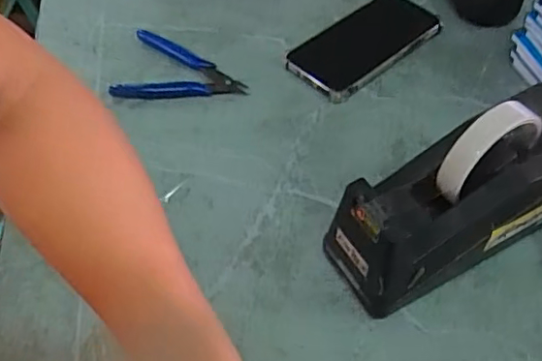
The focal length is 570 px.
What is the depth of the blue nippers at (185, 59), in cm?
54.7
